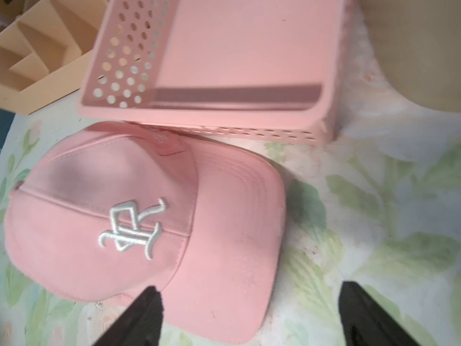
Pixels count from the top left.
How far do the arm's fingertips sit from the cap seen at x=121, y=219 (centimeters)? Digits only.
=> 12.5
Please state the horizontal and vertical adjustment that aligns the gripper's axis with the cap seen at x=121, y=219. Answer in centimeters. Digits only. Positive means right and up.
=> (-9.3, -3.2)
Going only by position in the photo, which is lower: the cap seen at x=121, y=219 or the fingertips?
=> the fingertips
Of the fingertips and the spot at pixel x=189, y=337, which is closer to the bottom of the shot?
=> the spot at pixel x=189, y=337
